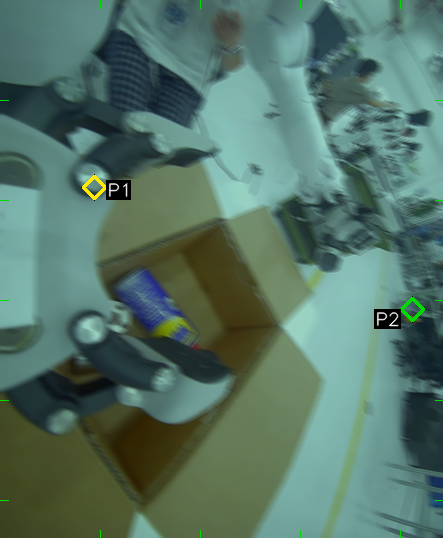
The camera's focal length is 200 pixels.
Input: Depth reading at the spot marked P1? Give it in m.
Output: 0.06 metres
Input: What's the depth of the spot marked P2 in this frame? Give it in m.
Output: 3.39 metres
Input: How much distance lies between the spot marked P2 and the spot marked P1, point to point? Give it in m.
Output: 4.81 metres
